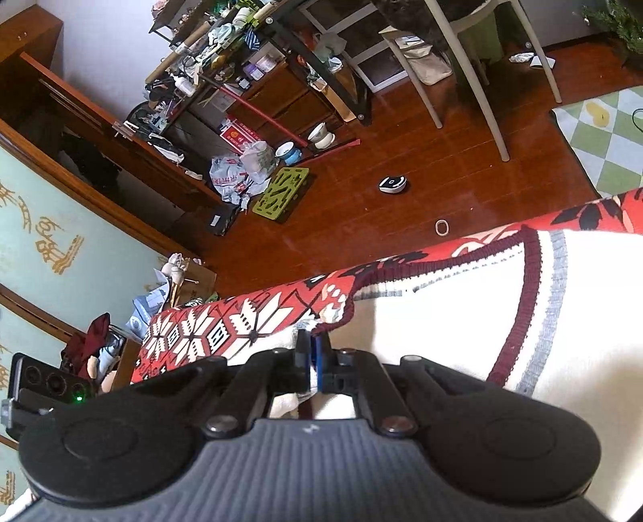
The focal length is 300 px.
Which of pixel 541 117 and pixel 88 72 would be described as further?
pixel 88 72

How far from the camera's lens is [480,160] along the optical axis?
2.535 feet

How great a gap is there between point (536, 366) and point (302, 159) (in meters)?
1.62

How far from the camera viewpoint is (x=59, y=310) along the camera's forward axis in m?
1.15

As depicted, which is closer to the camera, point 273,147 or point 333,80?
point 333,80

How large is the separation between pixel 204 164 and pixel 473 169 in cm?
180.6

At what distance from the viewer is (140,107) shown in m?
1.76

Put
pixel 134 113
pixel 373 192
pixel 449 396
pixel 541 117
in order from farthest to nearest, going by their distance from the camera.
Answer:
pixel 134 113 → pixel 373 192 → pixel 541 117 → pixel 449 396

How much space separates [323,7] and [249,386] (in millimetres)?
1658

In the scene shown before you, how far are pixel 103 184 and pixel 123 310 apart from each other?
1444 millimetres

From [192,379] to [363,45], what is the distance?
1658mm

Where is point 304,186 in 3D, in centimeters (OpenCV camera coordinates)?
(-2.8, -37.3, 138.7)

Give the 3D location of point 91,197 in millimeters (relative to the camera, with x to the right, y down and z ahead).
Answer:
(-1269, -387, 1354)

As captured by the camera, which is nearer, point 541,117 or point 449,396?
point 449,396

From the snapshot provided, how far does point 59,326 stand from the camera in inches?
44.64

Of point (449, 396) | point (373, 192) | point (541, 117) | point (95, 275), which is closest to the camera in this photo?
point (449, 396)

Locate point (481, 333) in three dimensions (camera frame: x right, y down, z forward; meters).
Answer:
(0.082, 0.033, 0.123)

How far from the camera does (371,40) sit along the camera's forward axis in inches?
46.66

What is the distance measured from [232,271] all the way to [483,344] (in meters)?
1.48

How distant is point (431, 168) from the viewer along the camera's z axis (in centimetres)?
90.2

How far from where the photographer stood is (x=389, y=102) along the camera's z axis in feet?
4.22

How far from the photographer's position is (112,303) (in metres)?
1.42

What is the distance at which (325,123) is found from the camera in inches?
57.99
